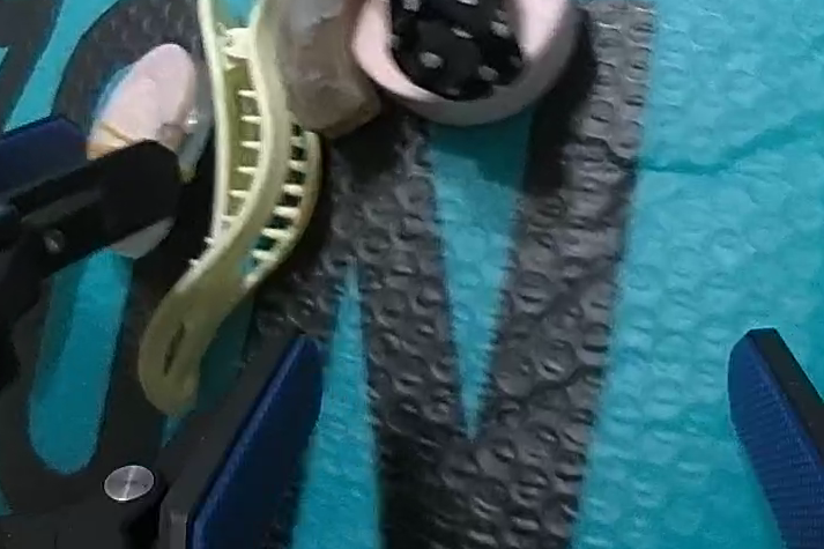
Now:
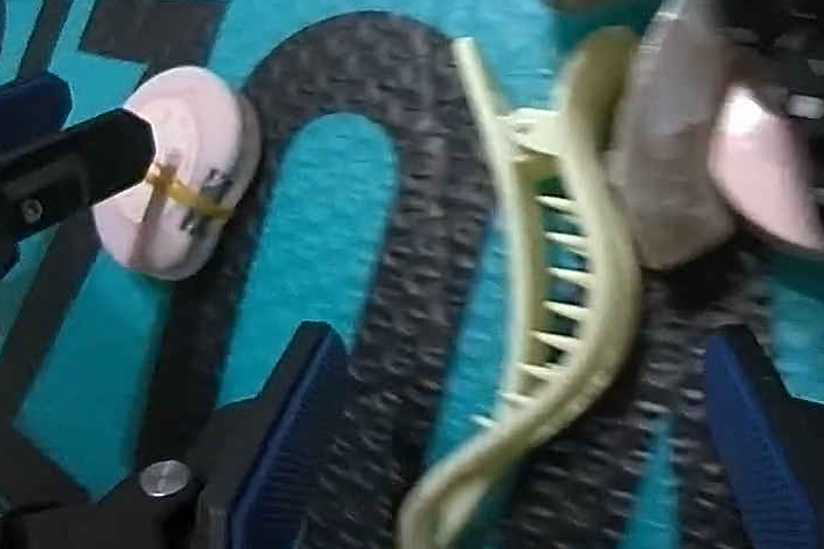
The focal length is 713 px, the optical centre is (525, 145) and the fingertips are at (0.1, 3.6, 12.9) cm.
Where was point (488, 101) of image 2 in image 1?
[212, 28]
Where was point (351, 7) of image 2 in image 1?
out of view
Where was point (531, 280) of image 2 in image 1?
[228, 153]
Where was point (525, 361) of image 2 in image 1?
[223, 212]
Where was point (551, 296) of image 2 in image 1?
[240, 162]
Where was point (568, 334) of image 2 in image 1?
[245, 188]
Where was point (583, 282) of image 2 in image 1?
[257, 148]
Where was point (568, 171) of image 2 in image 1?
[253, 69]
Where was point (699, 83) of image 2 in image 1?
out of view
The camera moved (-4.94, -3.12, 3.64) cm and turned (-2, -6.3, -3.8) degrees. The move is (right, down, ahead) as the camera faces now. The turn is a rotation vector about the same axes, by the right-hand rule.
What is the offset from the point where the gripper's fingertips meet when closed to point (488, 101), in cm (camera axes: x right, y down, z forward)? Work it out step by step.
Match in image 1: (212, 28)
Lens distortion: too large to triangulate
Depth by eye ≈ 13.8 cm
Right of the camera = (x - centre x) × depth / focal length = (488 - 525) × 13.8 / 713 = -0.7 cm
Down from the camera = (y - centre y) × depth / focal length = (101 - 145) × 13.8 / 713 = -0.9 cm
From the fingertips = (right, down, depth) - fingertips = (-0.7, -0.9, 13.8) - (0.1, 3.6, 12.9) = (-0.8, -4.5, 0.9) cm
Is that point where the fingertips would close? no
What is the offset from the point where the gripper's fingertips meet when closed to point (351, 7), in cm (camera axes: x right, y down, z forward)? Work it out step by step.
Match in image 1: out of view, so can't triangulate
Depth by eye ≈ 17.2 cm
Right of the camera = (x - centre x) × depth / focal length = (351 - 525) × 17.2 / 713 = -4.2 cm
Down from the camera = (y - centre y) × depth / focal length = (7 - 145) × 17.2 / 713 = -3.3 cm
From the fingertips = (right, down, depth) - fingertips = (-4.2, -3.3, 17.2) - (0.1, 3.6, 12.9) = (-4.3, -6.9, 4.3) cm
Is that point where the fingertips would close? no
